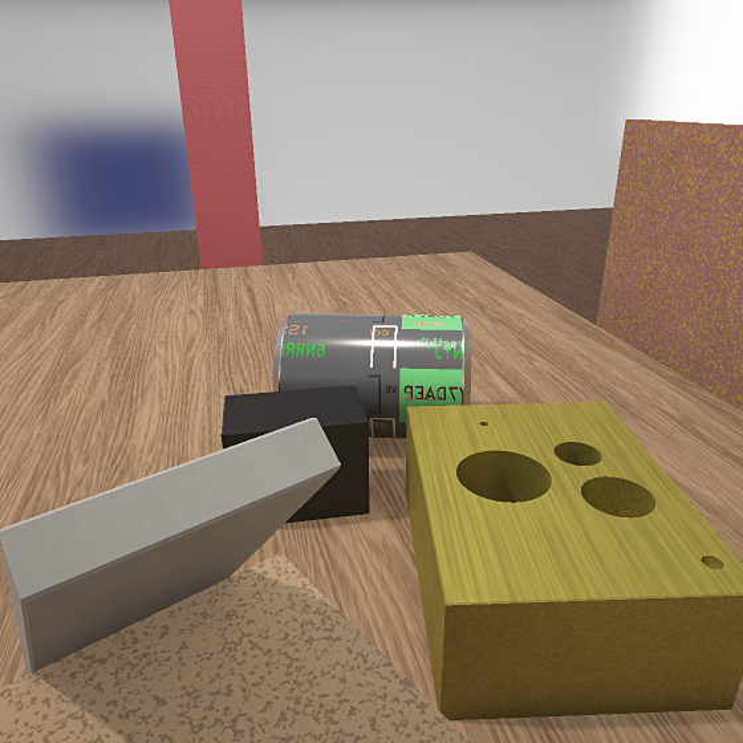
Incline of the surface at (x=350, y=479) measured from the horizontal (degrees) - 90°
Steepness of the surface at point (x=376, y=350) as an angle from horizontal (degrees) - 44°
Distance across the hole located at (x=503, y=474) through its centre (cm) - 4 cm
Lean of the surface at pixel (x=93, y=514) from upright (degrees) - 49°
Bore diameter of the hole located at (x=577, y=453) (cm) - 2 cm
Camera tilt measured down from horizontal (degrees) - 24°
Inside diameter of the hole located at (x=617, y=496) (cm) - 3 cm
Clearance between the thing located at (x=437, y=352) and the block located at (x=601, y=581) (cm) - 3 cm
